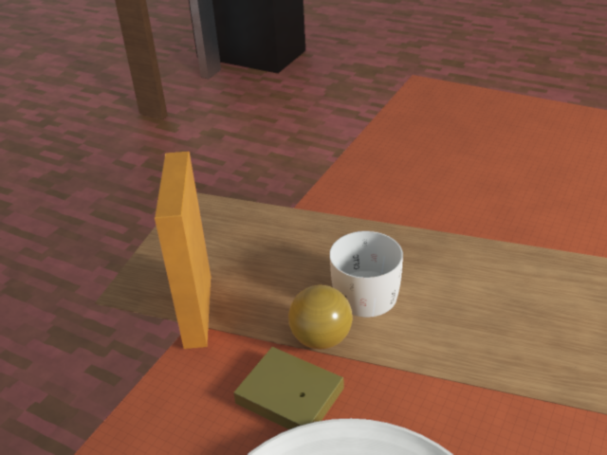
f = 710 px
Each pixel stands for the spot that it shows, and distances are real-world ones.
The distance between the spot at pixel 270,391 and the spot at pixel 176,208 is 8.8 inches.
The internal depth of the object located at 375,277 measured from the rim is 2.5 inches.
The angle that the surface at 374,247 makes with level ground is 88 degrees.
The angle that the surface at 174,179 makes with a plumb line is 90 degrees.
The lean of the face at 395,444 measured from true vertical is 56 degrees.
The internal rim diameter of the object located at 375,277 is 3.4 inches.
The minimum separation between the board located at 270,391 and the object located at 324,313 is 0.7 inches.
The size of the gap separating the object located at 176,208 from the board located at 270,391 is 3.1 inches.
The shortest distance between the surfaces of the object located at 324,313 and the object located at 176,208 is 4.0 inches.
